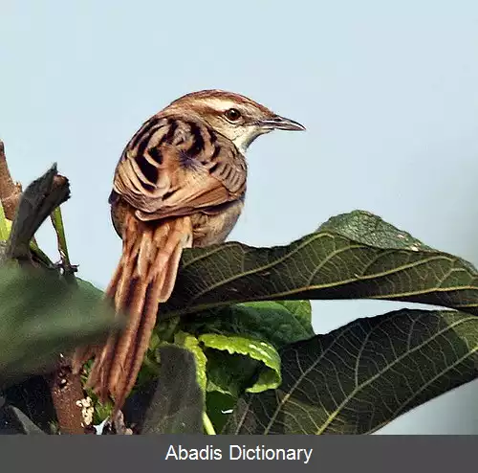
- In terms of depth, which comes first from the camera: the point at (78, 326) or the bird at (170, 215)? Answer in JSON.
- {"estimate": "point at (78, 326)"}
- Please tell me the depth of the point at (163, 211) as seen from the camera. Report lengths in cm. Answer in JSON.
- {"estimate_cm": 62.9}
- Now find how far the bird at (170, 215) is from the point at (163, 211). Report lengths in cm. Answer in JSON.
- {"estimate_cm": 0.5}
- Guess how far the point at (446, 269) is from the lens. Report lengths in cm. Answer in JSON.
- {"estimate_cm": 40.6}
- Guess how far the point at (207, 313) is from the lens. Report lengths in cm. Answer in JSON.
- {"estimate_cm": 44.4}
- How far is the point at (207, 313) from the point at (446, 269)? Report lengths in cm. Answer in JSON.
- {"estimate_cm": 8.5}
